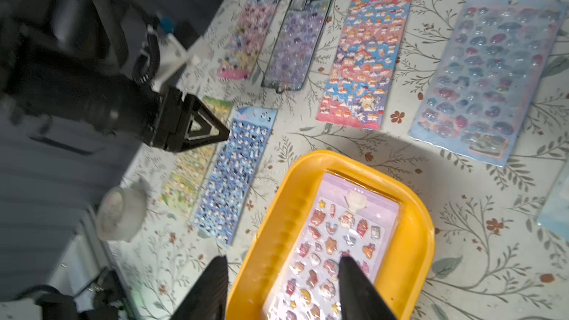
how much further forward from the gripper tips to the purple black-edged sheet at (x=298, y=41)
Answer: 16.2 in
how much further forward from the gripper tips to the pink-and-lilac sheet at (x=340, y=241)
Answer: 5.6 in
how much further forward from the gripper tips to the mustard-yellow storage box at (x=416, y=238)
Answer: 4.7 in
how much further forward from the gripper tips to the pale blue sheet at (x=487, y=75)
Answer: 8.7 in
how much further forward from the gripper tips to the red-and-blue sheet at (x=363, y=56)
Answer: 12.7 in
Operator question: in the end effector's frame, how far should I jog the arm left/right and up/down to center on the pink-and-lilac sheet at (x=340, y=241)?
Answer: 2.5 in to the right / 6.0 in down
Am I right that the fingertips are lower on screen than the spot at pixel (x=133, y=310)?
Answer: no
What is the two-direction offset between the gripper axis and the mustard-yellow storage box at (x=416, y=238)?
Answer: 5.2 in to the right / 4.7 in down
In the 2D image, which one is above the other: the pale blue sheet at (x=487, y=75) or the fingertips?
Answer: the pale blue sheet at (x=487, y=75)
